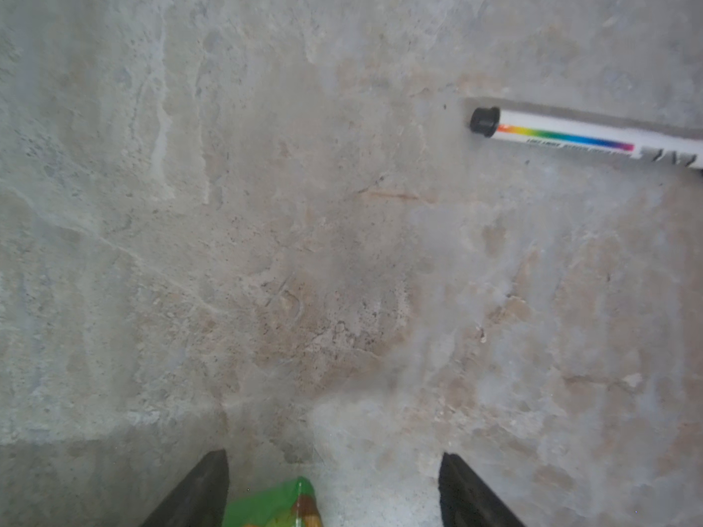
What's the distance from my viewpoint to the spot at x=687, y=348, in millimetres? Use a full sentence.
The spot at x=687, y=348 appears at a camera distance of 146 mm.
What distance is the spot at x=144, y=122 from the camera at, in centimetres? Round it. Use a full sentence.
The z-distance from the camera to the spot at x=144, y=122 is 13 cm.
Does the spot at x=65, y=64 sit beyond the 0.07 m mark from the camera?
yes
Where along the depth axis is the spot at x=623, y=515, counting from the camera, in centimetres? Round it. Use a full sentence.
Along the camera's viewing axis, the spot at x=623, y=515 is 14 cm out.
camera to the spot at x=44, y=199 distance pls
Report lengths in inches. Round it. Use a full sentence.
The spot at x=44, y=199 appears at a camera distance of 5 in.
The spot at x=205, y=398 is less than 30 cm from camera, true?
yes
